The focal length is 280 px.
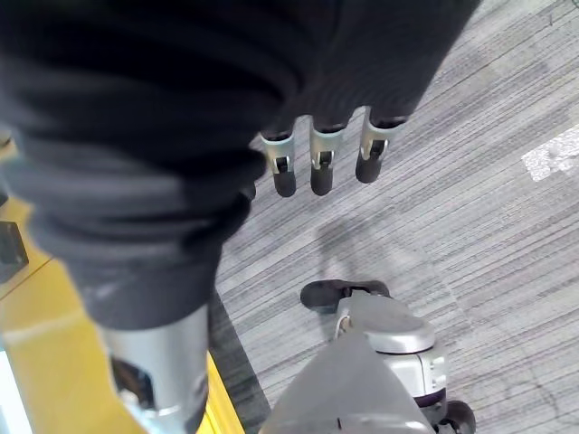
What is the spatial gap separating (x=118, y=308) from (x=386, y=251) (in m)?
0.60

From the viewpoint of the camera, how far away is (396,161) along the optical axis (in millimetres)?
606

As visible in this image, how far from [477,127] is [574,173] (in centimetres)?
18.1

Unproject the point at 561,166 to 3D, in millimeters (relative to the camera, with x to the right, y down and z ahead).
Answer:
(517, -116, 510)

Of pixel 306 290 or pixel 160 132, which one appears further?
pixel 306 290

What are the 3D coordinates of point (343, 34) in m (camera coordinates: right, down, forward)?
(0.015, -0.045, 0.066)

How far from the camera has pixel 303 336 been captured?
628 millimetres

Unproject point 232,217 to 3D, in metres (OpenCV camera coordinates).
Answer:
(-0.011, -0.003, 0.070)

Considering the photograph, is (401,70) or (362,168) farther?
(362,168)

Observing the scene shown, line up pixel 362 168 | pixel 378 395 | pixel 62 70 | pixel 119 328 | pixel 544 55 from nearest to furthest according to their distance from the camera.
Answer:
1. pixel 62 70
2. pixel 119 328
3. pixel 378 395
4. pixel 362 168
5. pixel 544 55

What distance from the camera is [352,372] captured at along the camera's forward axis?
18.0cm

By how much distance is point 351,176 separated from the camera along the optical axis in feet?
2.07

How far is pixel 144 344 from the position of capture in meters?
0.07

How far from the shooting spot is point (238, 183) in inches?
2.66

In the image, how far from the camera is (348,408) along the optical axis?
15.2cm

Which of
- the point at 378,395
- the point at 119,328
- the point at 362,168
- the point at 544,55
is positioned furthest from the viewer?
the point at 544,55

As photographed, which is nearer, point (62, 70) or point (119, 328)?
point (62, 70)

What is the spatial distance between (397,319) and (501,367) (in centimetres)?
40.8

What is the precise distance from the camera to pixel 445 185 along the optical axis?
0.57 m

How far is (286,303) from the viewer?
0.64 metres

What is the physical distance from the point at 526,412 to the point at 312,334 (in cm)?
41.5

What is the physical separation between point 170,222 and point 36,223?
0.03m

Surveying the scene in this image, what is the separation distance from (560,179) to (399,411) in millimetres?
605
